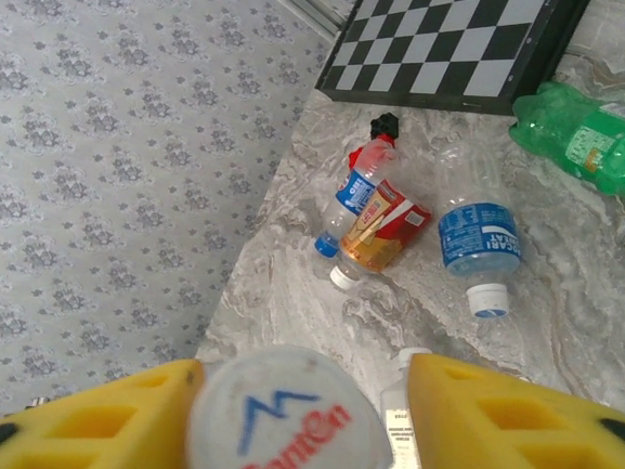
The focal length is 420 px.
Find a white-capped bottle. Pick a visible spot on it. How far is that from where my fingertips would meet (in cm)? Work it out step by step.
Where the fingertips would meet: pixel (307, 376), depth: about 9.3 cm
White-capped bottle: pixel (280, 416), depth: about 7.0 cm
Ahead = object depth - fingertip depth = 7.0 - 9.3 = -2.3 cm
Right of the fingertips: about -0.5 cm
Down from the fingertips: about -0.2 cm
Total distance = sqrt(ahead^2 + right^2 + down^2) = sqrt((-2.3)^2 + (-0.5)^2 + (-0.2)^2) = 2.4 cm
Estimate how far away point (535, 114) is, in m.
0.350
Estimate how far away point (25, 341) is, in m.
0.661
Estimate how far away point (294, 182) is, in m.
0.711
